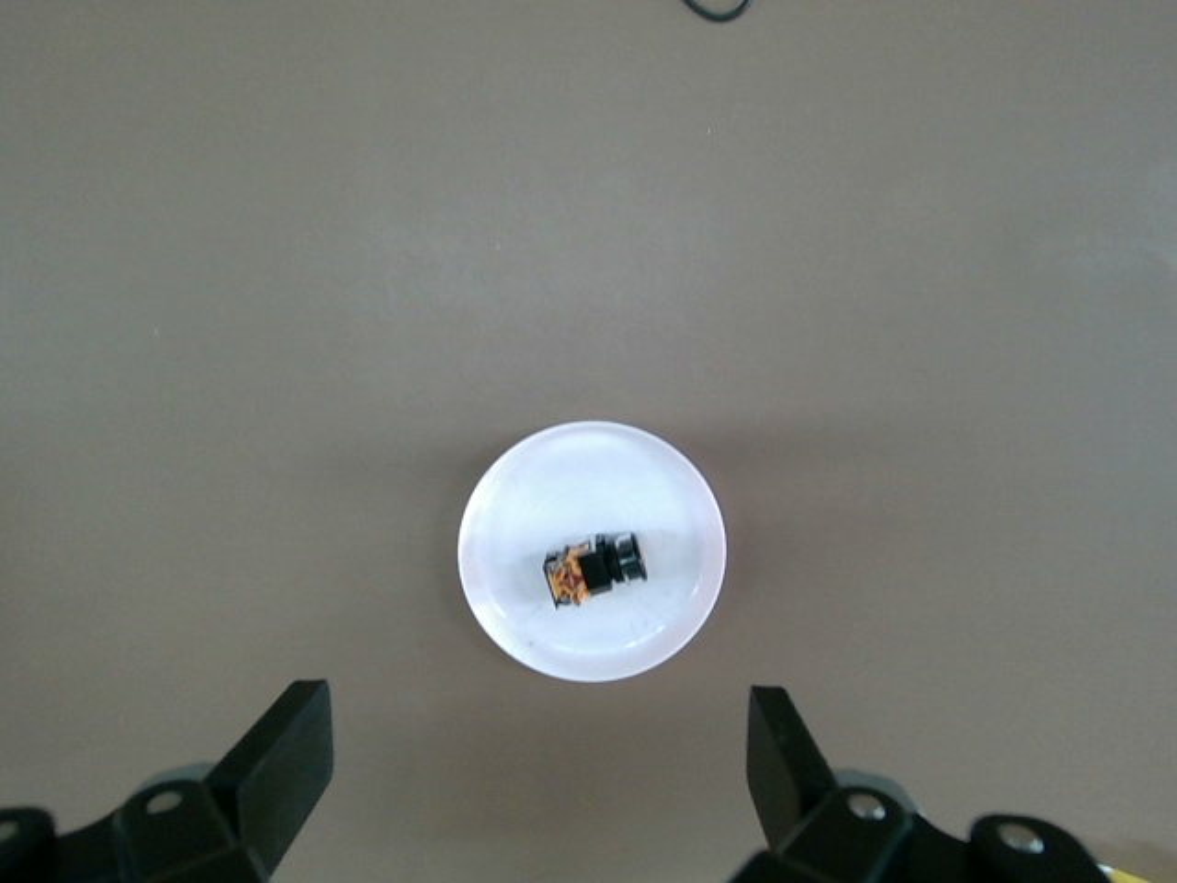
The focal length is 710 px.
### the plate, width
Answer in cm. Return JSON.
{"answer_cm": 18.5}

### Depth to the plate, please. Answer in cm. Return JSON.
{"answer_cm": 49.8}

